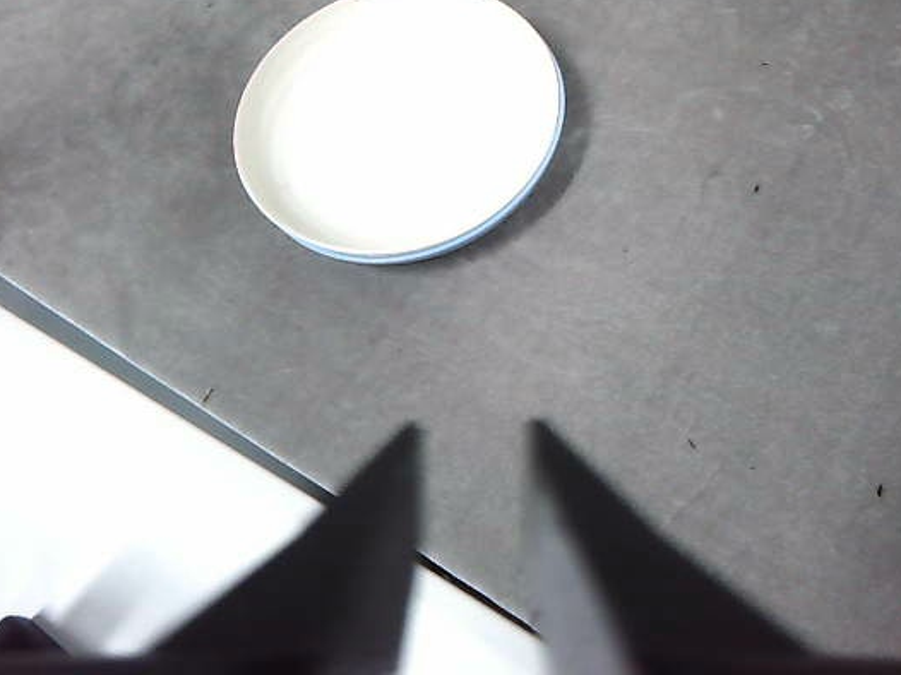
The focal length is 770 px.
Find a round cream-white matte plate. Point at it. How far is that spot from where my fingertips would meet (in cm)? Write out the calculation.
Where the fingertips would meet: at (477, 447), depth ≈ 12.3 cm
Round cream-white matte plate: at (401, 117), depth ≈ 49.3 cm
Ahead = object depth - fingertip depth = 49.3 - 12.3 = 37.0 cm
Right of the fingertips ≈ -4.5 cm
Down from the fingertips ≈ -12.2 cm
Distance = √(ahead² + right² + down²) = √(37.0² + (-4.5)² + (-12.2)²) = 39.2 cm
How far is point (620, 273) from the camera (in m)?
0.421
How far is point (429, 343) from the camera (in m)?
0.429
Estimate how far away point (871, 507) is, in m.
0.344
